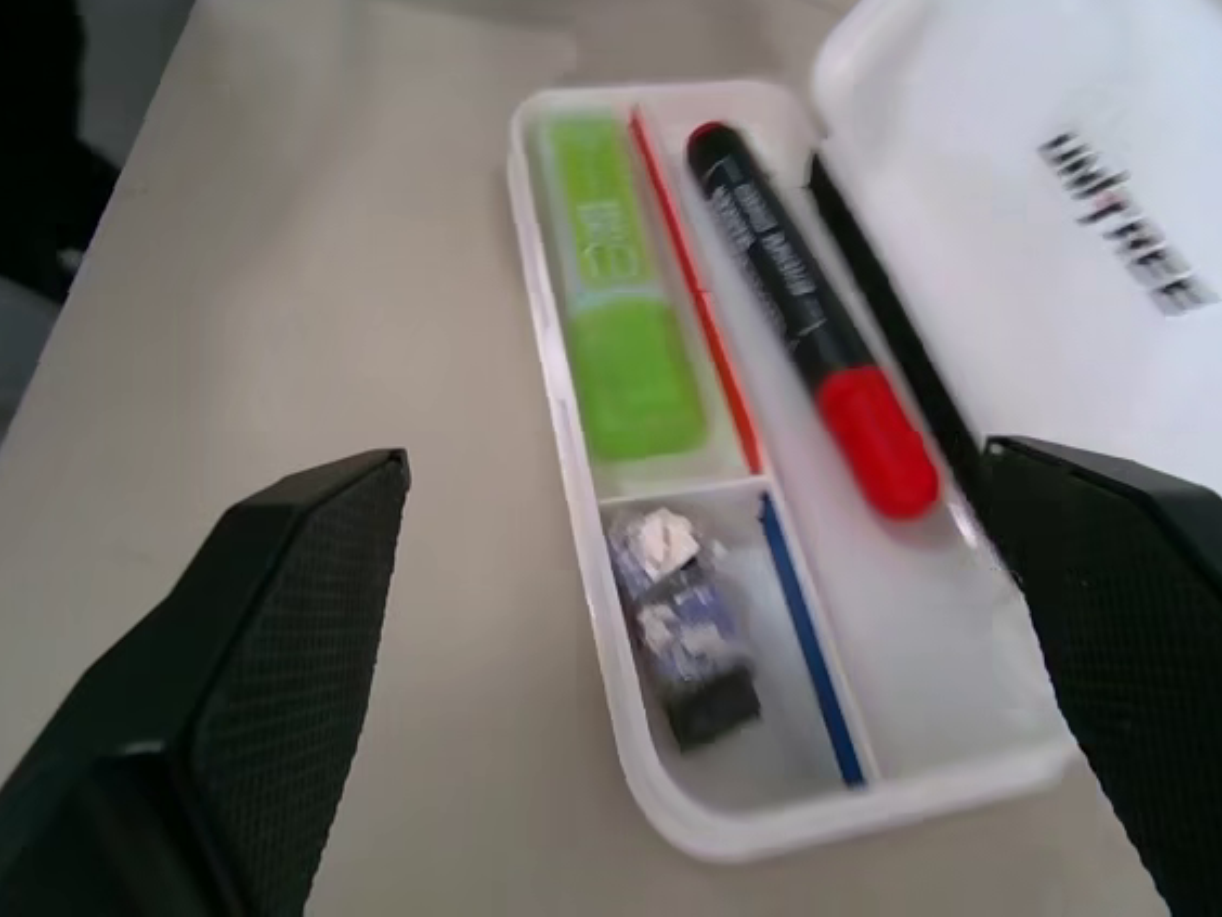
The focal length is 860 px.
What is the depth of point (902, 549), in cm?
18.6
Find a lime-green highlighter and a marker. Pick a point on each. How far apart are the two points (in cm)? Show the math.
Lime-green highlighter: pixel (629, 358), depth ≈ 20.9 cm
Marker: pixel (846, 380), depth ≈ 20.2 cm
Difference in the image plane ≈ 5.2 cm
Depth difference = 20.9 - 20.2 = 0.7 cm
Distance = √(difference in the image plane² + depth difference²) = √(5.2² + 0.7²) = 5.2 cm
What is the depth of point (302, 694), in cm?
6.9
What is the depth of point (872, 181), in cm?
25.0
